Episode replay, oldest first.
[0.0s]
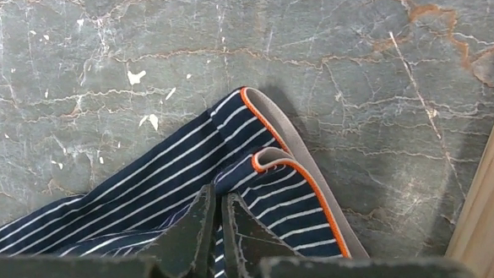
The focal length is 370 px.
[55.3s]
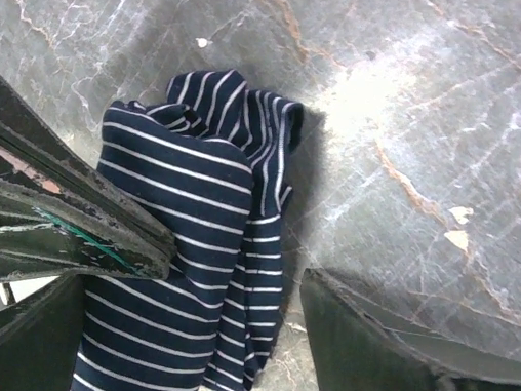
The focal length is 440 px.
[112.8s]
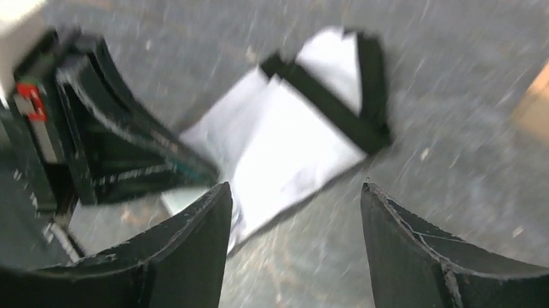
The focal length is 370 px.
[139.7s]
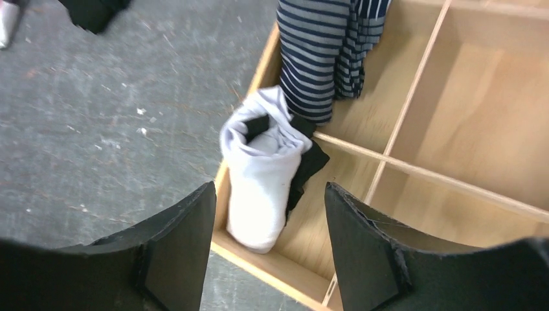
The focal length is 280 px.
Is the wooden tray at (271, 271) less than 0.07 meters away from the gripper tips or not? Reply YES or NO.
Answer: NO
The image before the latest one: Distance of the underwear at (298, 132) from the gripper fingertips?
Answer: Straight-line range from the fingertips to the underwear at (298, 132): 0.106 meters.
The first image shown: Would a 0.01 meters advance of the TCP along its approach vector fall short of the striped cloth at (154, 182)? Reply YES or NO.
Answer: YES
